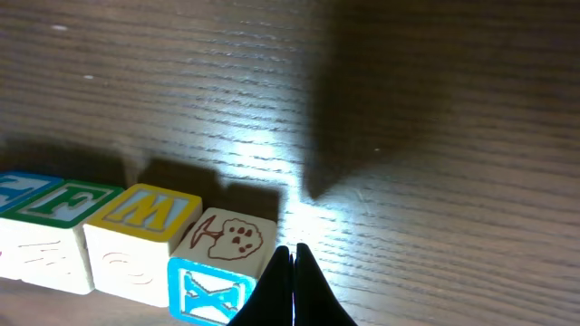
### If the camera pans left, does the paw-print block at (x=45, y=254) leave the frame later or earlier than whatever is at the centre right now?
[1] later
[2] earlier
[1] later

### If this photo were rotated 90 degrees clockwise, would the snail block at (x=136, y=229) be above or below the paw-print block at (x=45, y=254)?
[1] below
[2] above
[1] below

